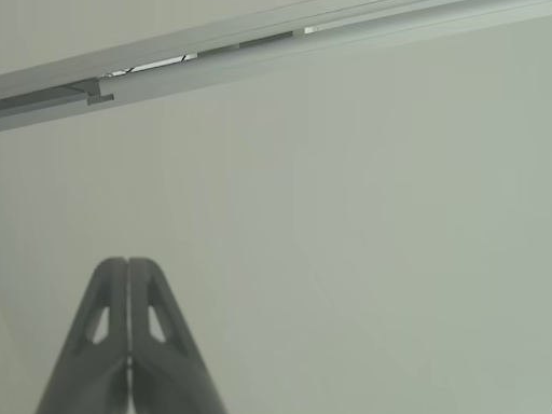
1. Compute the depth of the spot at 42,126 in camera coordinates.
roughly 24.1 inches
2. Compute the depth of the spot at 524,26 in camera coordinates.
roughly 26.1 inches
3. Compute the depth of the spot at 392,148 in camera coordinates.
roughly 28.6 inches
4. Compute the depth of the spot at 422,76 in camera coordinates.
roughly 26.9 inches
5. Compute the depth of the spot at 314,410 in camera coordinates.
roughly 38.1 inches
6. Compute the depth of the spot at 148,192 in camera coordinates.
roughly 27.2 inches
